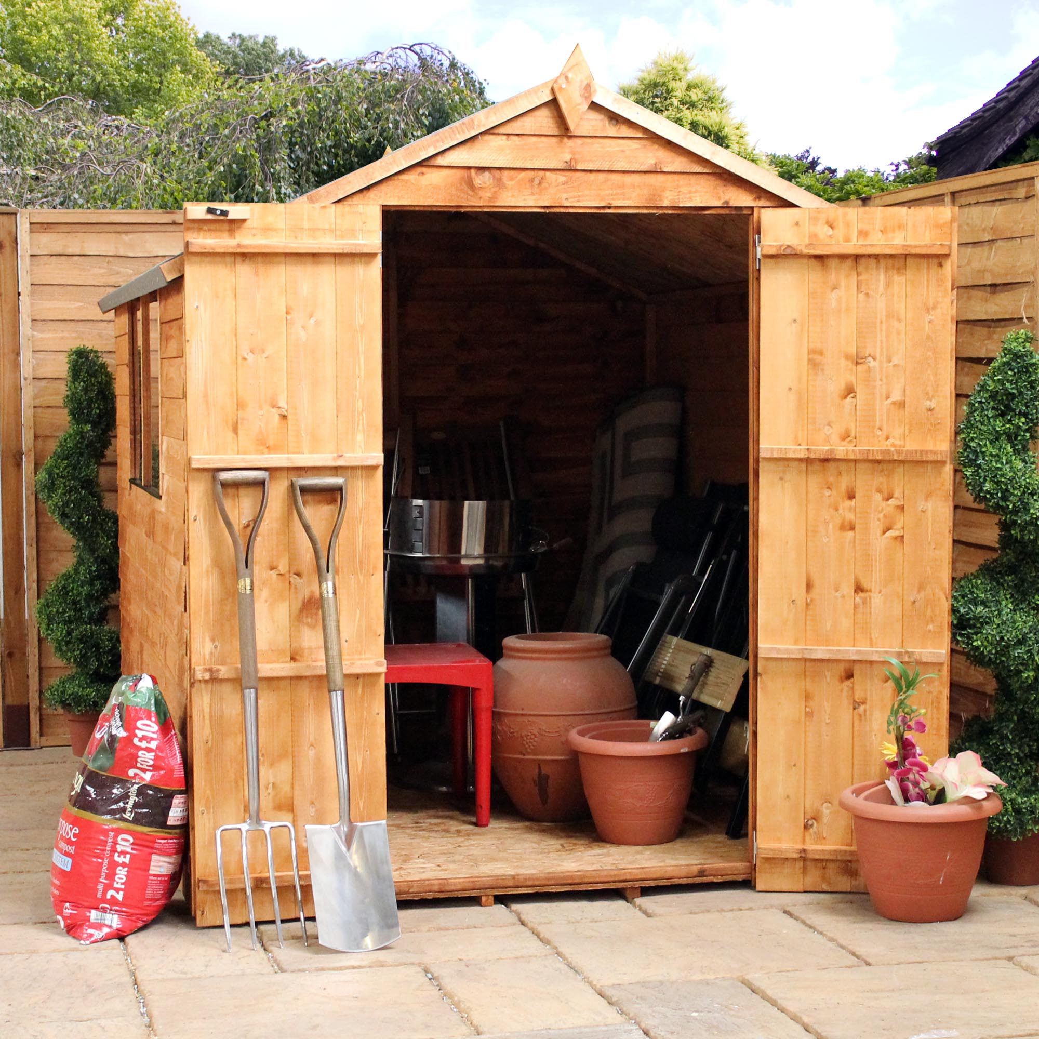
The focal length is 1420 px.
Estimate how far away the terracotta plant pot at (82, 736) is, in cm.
596.5
